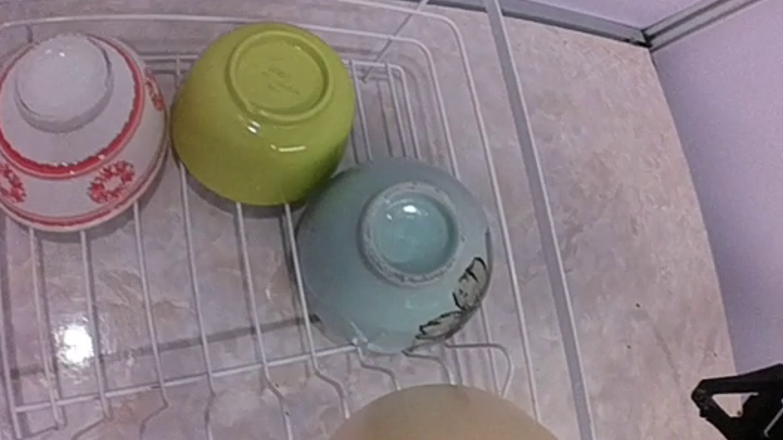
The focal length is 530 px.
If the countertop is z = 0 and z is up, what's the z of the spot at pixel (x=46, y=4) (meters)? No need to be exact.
It's 0.00 m up.
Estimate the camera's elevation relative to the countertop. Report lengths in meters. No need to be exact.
The camera is at 0.31 m.
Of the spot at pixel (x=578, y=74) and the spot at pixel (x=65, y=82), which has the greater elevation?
The spot at pixel (x=65, y=82) is higher.
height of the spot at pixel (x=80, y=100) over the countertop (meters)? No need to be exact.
Its height is 0.08 m.
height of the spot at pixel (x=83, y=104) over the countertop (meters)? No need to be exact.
It's 0.08 m up.
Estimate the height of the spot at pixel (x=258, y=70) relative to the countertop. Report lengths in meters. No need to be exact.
It's 0.07 m up.
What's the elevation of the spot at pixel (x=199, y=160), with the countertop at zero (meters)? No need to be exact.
It's 0.04 m up.
